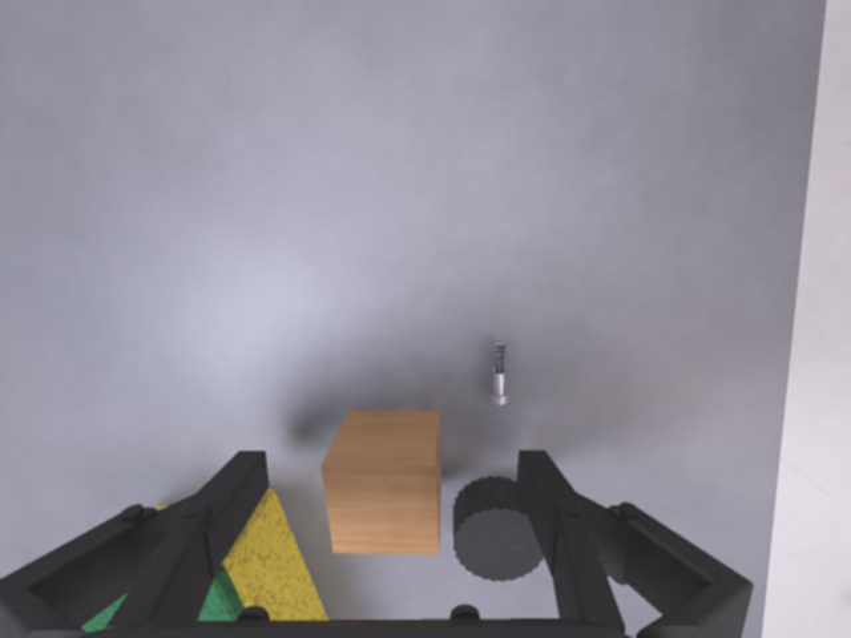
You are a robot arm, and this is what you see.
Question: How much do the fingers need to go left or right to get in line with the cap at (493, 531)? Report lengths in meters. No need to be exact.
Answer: 0.03 m right

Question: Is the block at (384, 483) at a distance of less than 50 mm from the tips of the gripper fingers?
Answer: yes

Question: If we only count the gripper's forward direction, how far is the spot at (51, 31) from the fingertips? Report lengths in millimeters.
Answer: 12 mm

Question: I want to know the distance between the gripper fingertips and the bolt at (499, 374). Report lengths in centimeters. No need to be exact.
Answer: 5 cm

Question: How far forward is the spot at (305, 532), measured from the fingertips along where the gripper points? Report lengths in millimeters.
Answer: 18 mm

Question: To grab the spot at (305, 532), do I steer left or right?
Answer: left

